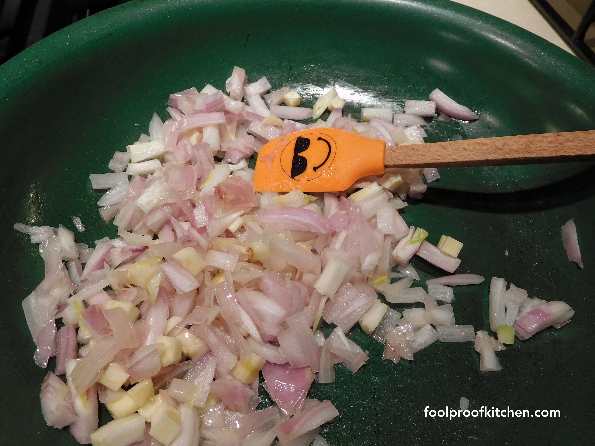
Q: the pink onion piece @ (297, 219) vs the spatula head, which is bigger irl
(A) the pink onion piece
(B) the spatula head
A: B
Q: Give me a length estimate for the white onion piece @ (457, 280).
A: 2.5 centimeters
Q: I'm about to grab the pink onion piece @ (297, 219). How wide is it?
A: 0.9 centimeters
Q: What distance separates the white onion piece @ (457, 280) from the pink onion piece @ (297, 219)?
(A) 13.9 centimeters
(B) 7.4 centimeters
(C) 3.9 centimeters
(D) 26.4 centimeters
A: B
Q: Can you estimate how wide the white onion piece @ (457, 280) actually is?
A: 0.5 centimeters
